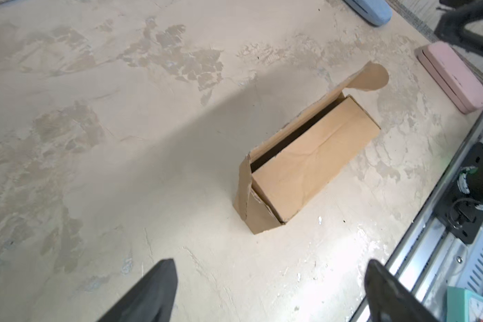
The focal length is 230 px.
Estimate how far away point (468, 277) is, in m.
0.365
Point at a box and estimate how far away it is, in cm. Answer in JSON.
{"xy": [287, 169], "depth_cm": 21.3}
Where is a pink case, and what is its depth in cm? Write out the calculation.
Position in the image: (439, 59)
Edge pixels: (440, 86), (466, 65)
Size in the image = sqrt((466 - 440)^2 + (86 - 65)^2) = 33 px
True size ≈ 7.3 cm
Distance = focal length * true size / size in the image = 230 * 7.3 / 33 = 50.9 cm
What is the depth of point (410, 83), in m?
0.508
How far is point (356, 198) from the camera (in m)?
0.382
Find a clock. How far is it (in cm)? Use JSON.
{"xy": [474, 321], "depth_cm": 31.3}
